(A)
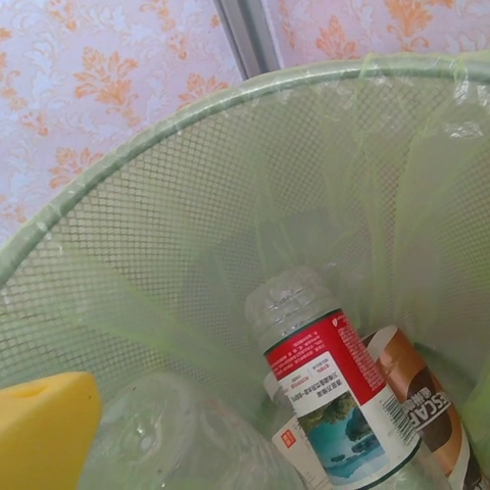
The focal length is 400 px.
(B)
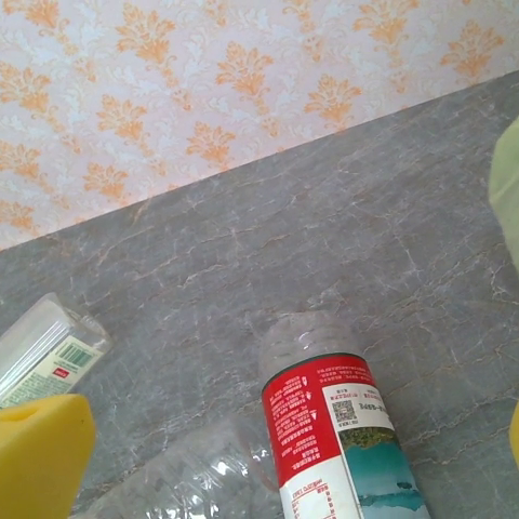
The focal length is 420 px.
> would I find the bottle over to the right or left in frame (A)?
Right.
